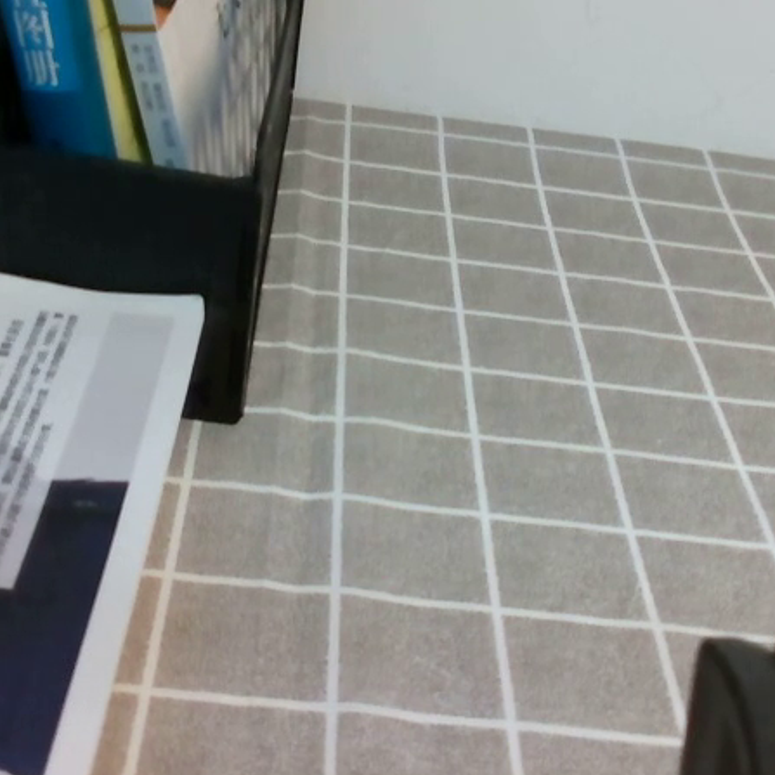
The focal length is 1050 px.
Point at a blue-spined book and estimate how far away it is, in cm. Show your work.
Position in the image: (51, 32)
Opposite edges: (21, 82), (99, 67)
Size in pixels = sqrt((99 - 21)**2 + (82 - 67)**2) = 79 px
True size ~ 2.3 cm
Depth = focal length * true size / size in pixels = 1050 * 2.3 / 79 = 30.6 cm
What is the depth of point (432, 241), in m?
0.47
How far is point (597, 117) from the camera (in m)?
0.56
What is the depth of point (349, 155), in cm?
52.0
